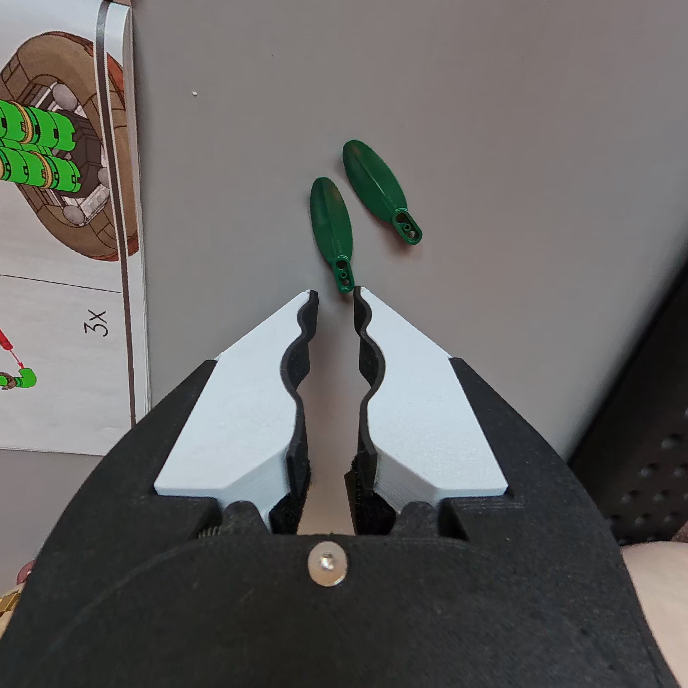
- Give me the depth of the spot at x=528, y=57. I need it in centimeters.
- 11.8 centimeters
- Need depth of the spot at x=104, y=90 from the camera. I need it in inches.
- 4.2 inches
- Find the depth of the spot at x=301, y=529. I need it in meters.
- 0.235 meters
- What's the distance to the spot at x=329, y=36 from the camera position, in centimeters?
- 11.0 centimeters
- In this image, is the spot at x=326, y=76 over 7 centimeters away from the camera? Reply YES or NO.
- YES
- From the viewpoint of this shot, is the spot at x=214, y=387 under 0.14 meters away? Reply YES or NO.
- YES
